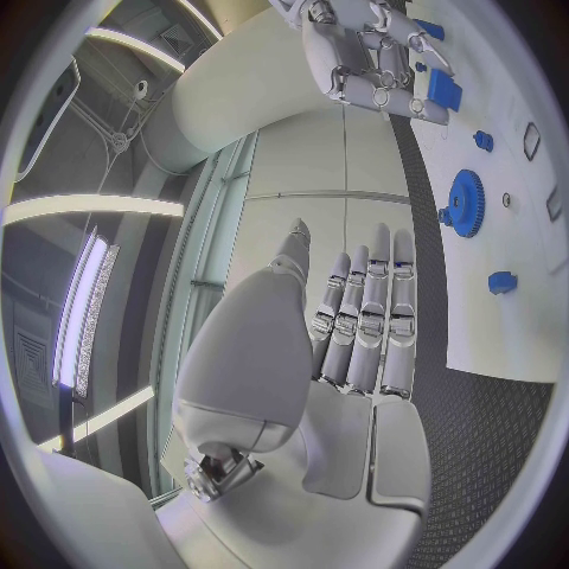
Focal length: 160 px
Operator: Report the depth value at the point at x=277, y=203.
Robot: About 1.21 metres.
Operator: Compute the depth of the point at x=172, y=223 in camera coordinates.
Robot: About 1.63 metres.
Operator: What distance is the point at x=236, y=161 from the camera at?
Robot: About 1.98 metres.
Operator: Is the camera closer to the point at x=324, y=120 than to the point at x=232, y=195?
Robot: Yes.
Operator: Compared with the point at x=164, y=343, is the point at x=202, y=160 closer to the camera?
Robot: No.
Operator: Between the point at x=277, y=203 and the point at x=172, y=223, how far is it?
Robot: About 1.41 metres.
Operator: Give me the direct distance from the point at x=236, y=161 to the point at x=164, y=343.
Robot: About 2.13 metres.
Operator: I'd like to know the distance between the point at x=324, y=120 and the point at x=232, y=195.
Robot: About 1.28 metres.
